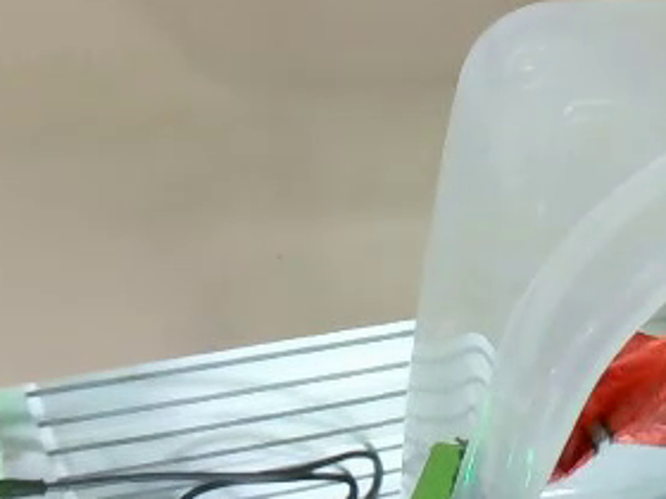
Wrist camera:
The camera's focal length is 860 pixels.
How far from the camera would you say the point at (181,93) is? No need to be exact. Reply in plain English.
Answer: I'd estimate 0.30 metres.
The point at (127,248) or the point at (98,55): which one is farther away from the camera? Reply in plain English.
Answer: The farther one is the point at (127,248).
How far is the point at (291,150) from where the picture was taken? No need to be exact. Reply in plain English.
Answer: Around 0.32 metres.
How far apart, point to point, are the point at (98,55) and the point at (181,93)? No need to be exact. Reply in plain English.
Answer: Roughly 0.03 metres in a straight line.
